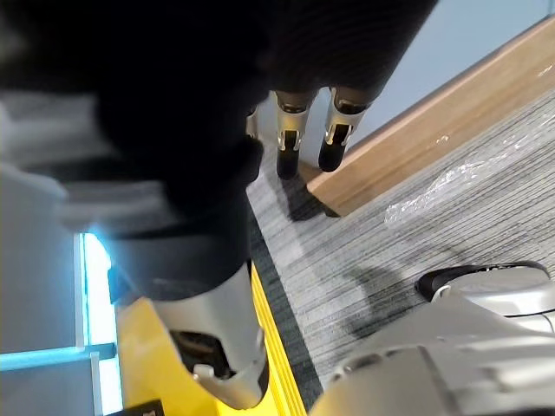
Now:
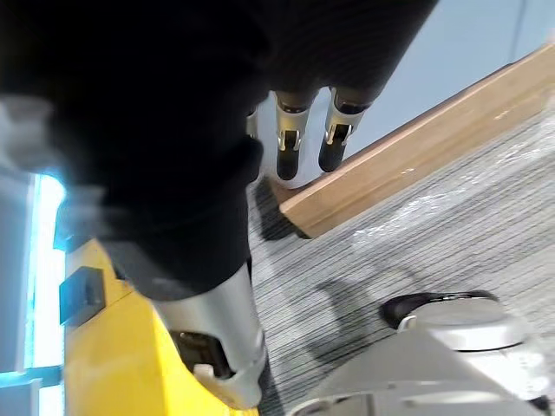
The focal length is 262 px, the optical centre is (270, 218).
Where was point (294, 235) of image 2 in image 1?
[323, 214]
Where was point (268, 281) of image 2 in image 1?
[298, 261]
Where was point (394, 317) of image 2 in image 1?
[430, 290]
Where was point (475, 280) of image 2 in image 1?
[520, 250]
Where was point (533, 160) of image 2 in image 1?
out of view
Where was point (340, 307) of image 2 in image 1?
[373, 283]
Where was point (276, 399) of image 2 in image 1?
[312, 372]
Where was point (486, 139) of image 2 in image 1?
[529, 98]
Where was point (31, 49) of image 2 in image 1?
on the gripper
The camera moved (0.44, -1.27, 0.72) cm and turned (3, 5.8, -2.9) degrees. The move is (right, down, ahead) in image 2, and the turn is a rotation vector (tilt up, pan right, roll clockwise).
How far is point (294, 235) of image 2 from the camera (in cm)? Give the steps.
In image 1: (323, 214)
Lens distortion: small
Corrected for the turn = (323, 214) rotated by (-3, -5.8, 2.9) degrees = (296, 230)
Parallax in y = 230 - 235 = -5 px, too small to triangulate
Depth by eye: about 63.7 cm
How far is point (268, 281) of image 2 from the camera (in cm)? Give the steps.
In image 1: (298, 261)
Lens distortion: small
Corrected for the turn = (298, 261) rotated by (-3, -5.8, 2.9) degrees = (269, 276)
Parallax in y = 276 - 281 = -5 px, too small to triangulate
Depth by eye: about 63.1 cm
